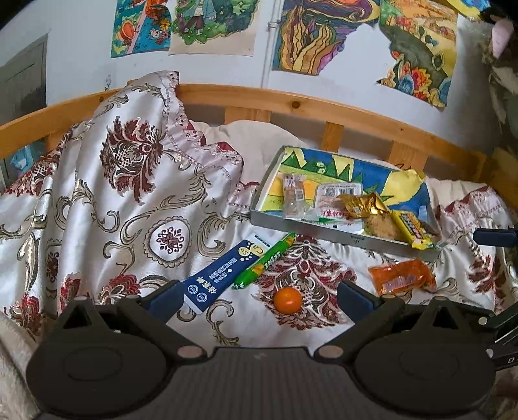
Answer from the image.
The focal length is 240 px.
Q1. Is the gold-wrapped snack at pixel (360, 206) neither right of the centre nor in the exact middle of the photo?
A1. no

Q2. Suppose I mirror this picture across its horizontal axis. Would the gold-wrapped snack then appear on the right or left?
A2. right

